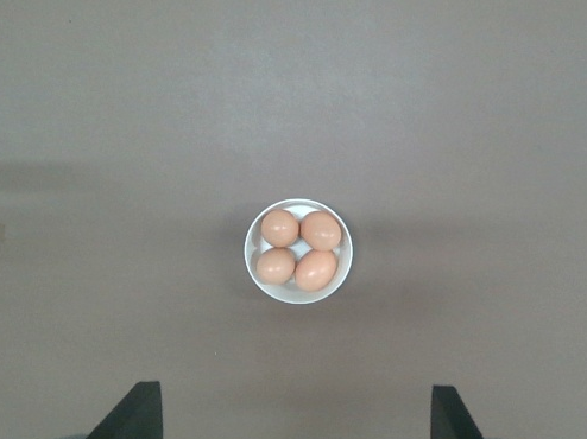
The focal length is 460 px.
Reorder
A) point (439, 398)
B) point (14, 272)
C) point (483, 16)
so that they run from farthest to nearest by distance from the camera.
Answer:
point (14, 272)
point (483, 16)
point (439, 398)

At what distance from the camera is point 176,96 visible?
536 millimetres

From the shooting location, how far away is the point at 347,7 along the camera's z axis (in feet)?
1.673

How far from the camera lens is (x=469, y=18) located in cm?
50.3

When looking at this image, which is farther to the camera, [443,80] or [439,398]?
[443,80]

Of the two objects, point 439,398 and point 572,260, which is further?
point 572,260

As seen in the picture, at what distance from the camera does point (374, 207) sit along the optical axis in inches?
21.30

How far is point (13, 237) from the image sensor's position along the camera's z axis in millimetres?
573

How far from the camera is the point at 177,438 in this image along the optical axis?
60.1 cm

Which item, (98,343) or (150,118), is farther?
(98,343)

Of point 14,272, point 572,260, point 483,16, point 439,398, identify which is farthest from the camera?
point 14,272

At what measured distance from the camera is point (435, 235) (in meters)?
0.542

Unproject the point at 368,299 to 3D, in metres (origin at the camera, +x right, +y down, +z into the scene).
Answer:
(0.093, 0.099, 0.558)

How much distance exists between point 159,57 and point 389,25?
25.9cm

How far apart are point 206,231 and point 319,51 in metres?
0.246

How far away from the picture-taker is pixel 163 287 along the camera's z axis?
57.2 cm

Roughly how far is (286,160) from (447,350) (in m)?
0.309

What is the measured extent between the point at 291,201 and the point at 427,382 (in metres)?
0.293

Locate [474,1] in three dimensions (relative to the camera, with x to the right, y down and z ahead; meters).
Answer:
(0.202, -0.243, 0.500)

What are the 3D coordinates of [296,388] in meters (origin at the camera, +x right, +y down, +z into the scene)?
(0.004, 0.216, 0.582)

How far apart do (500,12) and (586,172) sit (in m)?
0.212

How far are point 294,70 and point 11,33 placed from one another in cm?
31.6

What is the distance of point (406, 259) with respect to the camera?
1.798 feet
